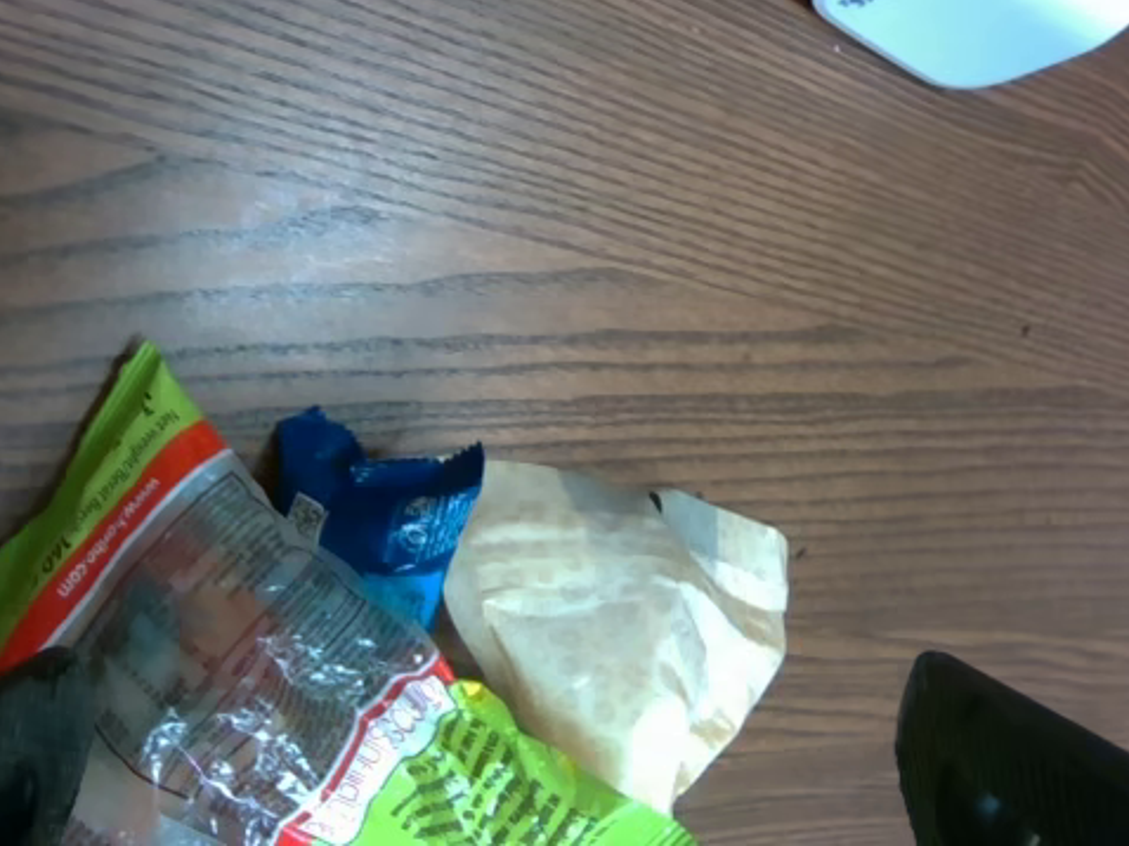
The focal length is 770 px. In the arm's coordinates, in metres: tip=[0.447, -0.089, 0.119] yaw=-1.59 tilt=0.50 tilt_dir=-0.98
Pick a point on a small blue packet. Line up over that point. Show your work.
Small blue packet: at (379, 506)
Where the gripper would land: (306, 492)
Error right in the image ≈ 0.014 m
Error up in the image ≈ -0.002 m
Image right, in the arm's axes = (cos(yaw), sin(yaw)) = (cos(-1.59), sin(-1.59)) = (-0.019, -1.000)
Image up, in the arm's axes = (-sin(yaw), cos(yaw)) = (1.000, -0.019)
Move = error right × image right + error up × image up = 0.014 × (-0.019, -1.000) + (-0.002) × (1.000, -0.019) = (-0.002, -0.014) m
Target = tip + move = (0.447, -0.089) + (-0.002, -0.014) = (0.445, -0.103) m
Length of the move = √((-0.002)² + (-0.014)²) = 0.014 m
Lined up to begin with (within 0.02 m)? 0.014 < 0.02, so yes
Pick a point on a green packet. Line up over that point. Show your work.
Green packet: at (296, 731)
Where the gripper would land: (306, 492)
Error right in the image ≈ -0.010 m
Error up in the image ≈ -0.043 m
Image right, in the arm's axes = (cos(yaw), sin(yaw)) = (cos(-1.59), sin(-1.59)) = (-0.019, -1.000)
Image up, in the arm's axes = (-sin(yaw), cos(yaw)) = (1.000, -0.019)
Move = error right × image right + error up × image up = -0.010 × (-0.019, -1.000) + (-0.043) × (1.000, -0.019) = (-0.043, 0.011) m
Target = tip + move = (0.447, -0.089) + (-0.043, 0.011) = (0.404, -0.078) m
Length of the move = √((-0.043)² + 0.011²) = 0.044 m
Lined up to begin with (within 0.02 m)? 0.044 ≥ 0.02, so no
